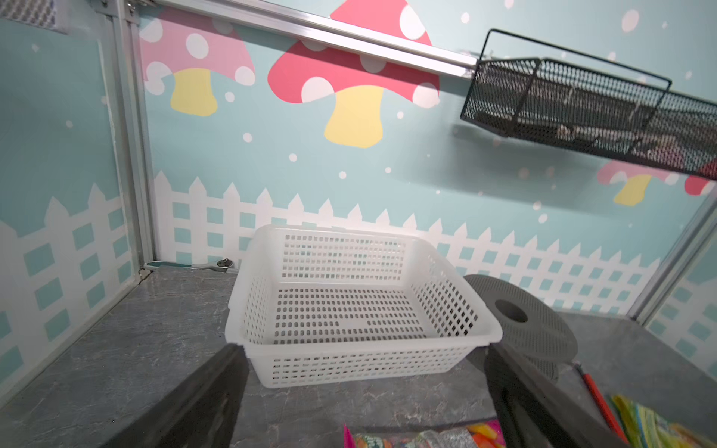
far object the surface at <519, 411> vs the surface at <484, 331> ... the surface at <484, 331>
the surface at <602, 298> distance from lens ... 67.1 centimetres
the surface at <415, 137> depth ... 47.8 centimetres
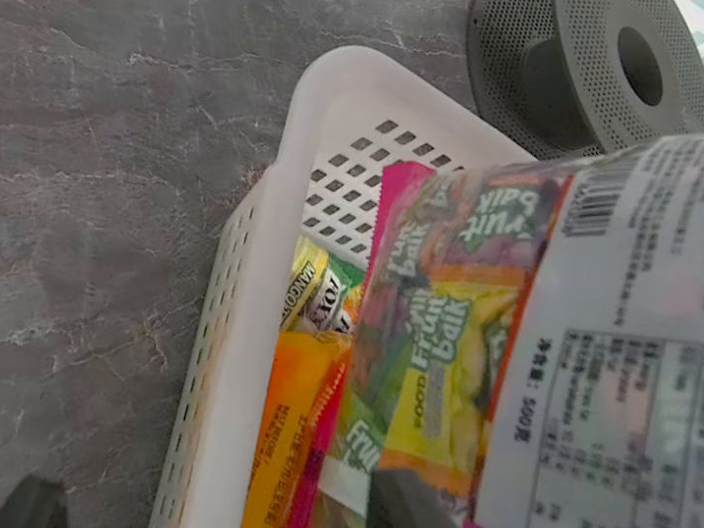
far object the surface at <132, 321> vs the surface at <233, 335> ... the surface at <132, 321>
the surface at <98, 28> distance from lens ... 27.8 centimetres
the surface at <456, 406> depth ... 16.3 centimetres
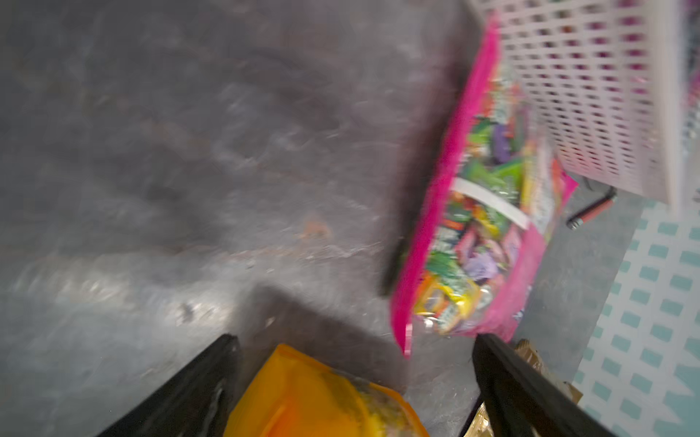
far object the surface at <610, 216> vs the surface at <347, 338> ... the surface at <610, 216>
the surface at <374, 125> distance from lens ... 16.0 centimetres
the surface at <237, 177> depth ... 12.6 centimetres
